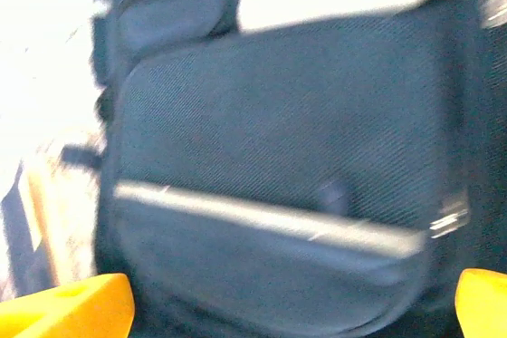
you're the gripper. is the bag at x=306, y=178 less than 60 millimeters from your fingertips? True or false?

false

